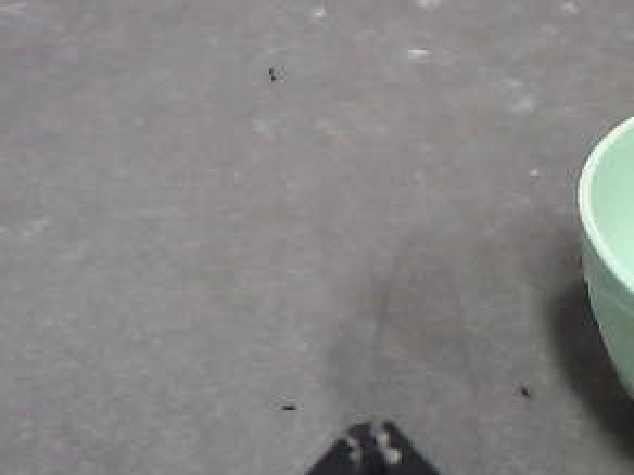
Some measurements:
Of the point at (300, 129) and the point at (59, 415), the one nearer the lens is the point at (59, 415).
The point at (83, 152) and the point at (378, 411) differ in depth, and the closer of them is the point at (378, 411).
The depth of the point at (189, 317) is 34.7 cm.
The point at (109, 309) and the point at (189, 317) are 3.0 cm apart.
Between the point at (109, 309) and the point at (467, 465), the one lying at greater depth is the point at (109, 309).
